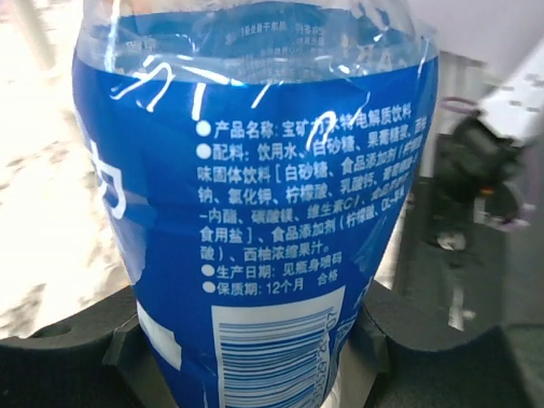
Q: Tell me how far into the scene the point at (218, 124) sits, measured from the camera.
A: 5.3 centimetres.
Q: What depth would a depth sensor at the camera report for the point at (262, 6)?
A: 6.2 centimetres.
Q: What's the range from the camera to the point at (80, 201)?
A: 53.3 centimetres.
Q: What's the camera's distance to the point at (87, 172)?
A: 55.6 centimetres.
